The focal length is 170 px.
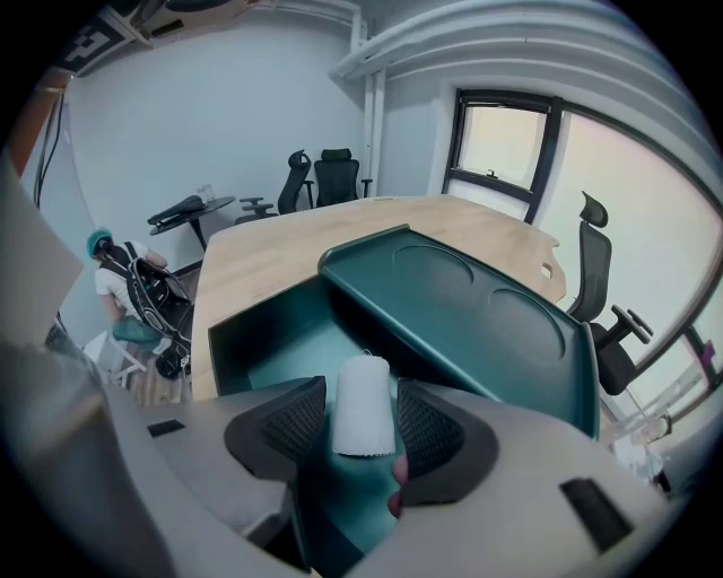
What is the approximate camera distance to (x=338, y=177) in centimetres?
165.7

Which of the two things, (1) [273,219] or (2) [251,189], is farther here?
(2) [251,189]

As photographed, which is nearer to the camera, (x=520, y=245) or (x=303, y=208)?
(x=520, y=245)

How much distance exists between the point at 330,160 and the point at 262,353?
2.087 meters

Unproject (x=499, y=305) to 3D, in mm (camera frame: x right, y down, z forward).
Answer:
(116, 11, 122)

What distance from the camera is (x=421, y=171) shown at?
140.1 cm

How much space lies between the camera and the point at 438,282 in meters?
0.140

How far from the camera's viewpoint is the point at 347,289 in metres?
0.132

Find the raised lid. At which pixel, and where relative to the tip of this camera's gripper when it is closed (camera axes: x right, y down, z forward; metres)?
(485, 312), offset (0.102, -0.038, 0.010)

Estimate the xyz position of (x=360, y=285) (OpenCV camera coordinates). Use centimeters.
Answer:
(-0.2, -0.6, 13.3)

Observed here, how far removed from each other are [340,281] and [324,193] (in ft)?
6.259

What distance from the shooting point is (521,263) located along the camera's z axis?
325 mm

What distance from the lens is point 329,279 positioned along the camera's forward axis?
0.143 meters

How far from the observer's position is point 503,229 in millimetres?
517

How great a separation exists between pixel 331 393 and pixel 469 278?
166 millimetres

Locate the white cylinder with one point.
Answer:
(364, 409)

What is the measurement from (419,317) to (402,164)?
2.002 m

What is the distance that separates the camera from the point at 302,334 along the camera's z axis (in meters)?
0.165

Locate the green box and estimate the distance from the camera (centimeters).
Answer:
(244, 338), 12.5 centimeters

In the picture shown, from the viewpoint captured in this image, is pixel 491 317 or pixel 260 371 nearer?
pixel 491 317
